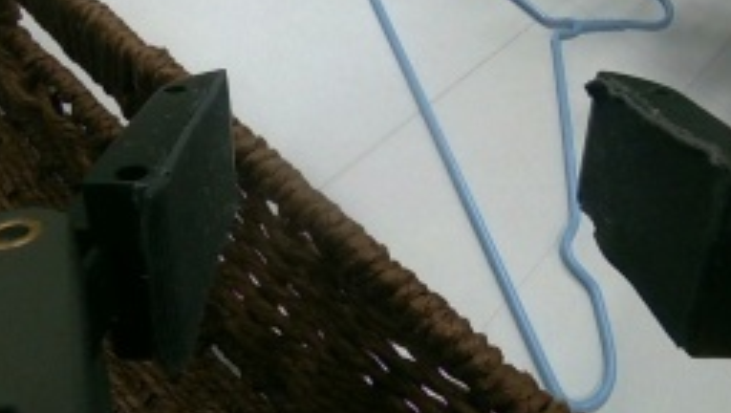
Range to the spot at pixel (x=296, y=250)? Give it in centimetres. approx. 15.0cm
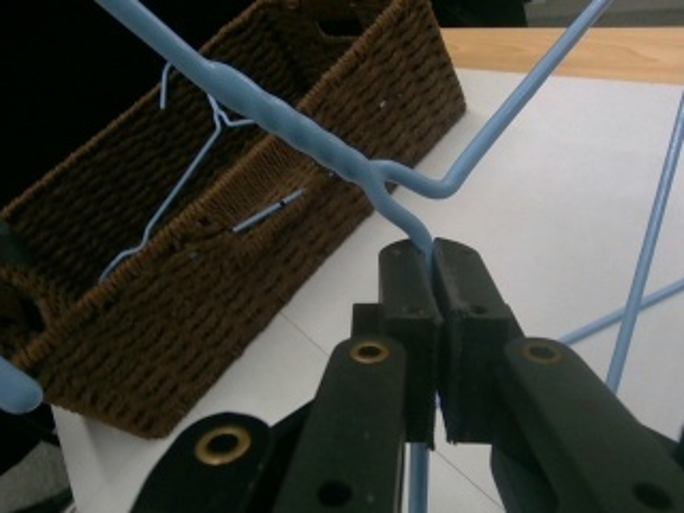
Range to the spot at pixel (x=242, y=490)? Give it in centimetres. approx. 4.9cm
